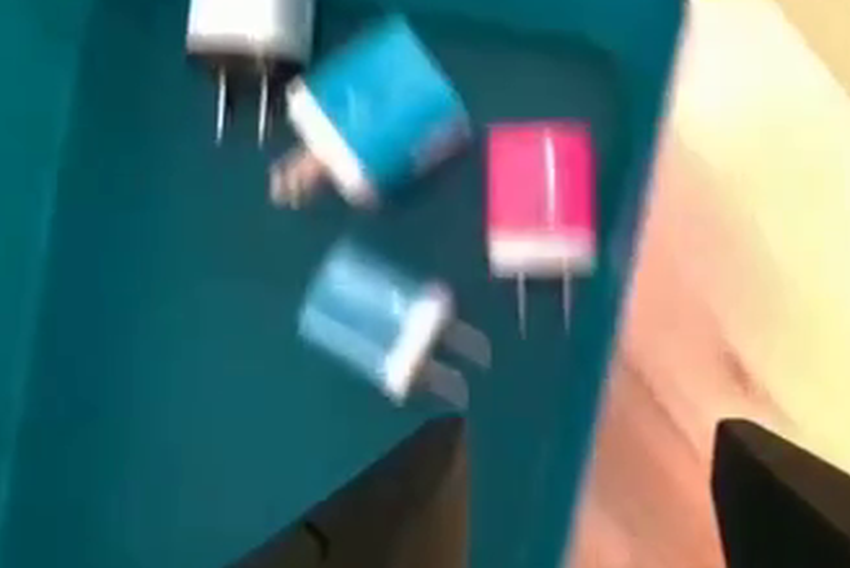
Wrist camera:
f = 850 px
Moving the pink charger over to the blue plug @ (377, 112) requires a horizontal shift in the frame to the left.
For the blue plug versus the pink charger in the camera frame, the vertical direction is up.
